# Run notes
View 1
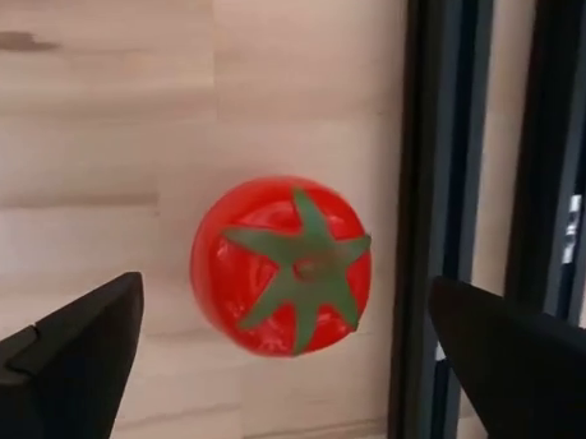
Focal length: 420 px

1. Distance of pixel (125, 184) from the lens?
I'd estimate 14.0 cm.
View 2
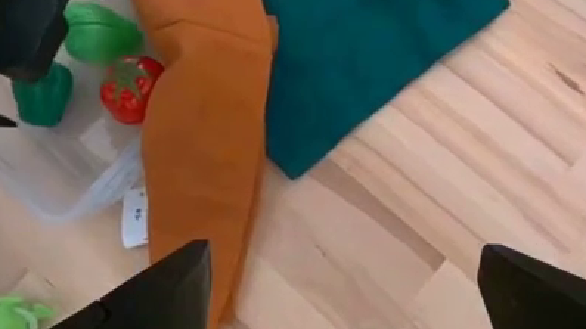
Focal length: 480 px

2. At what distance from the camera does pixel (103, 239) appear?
About 38.7 cm from the camera.
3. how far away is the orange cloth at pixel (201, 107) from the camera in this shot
That's 31.8 cm.
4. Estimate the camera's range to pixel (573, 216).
Somewhere near 34.4 cm.
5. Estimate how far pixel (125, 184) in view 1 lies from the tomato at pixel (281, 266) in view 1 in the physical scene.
It comes to 6.5 cm.
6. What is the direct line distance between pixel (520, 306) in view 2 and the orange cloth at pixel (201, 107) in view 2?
About 25.8 cm.
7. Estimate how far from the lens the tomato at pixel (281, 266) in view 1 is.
Estimated at 11.7 cm.
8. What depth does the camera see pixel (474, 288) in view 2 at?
Its depth is about 34.1 cm.
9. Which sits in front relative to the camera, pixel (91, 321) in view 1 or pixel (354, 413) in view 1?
Pixel (91, 321) in view 1 is closer.
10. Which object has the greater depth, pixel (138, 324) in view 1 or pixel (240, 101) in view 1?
I think pixel (240, 101) in view 1.
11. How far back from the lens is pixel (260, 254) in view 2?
It's roughly 36.7 cm from the lens.
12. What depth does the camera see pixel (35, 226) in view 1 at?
13.3 cm or so.
